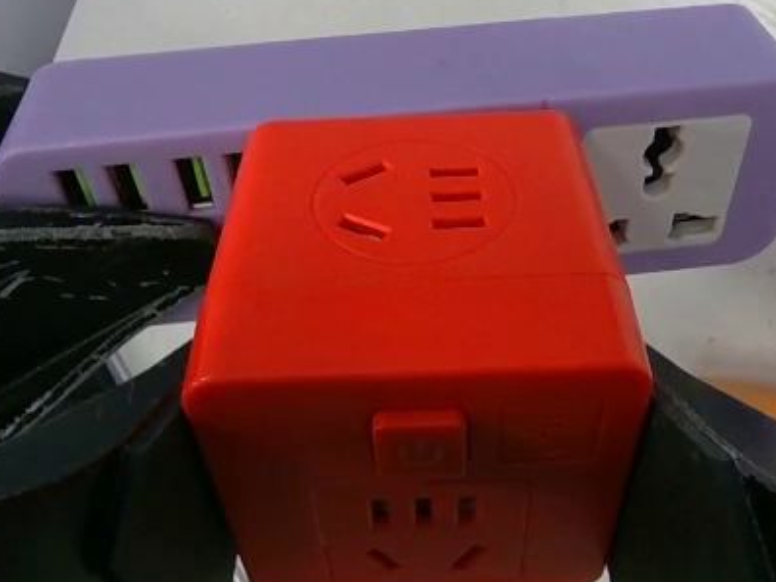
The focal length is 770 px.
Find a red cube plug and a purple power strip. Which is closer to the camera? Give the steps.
Red cube plug: at (424, 363), depth ≈ 9.3 cm
Purple power strip: at (375, 79), depth ≈ 14.3 cm
Compare the depths: 9.3 < 14.3
Closer to the camera: red cube plug
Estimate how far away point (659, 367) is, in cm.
11.2
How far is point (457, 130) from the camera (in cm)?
12.5
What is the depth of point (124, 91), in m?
0.144
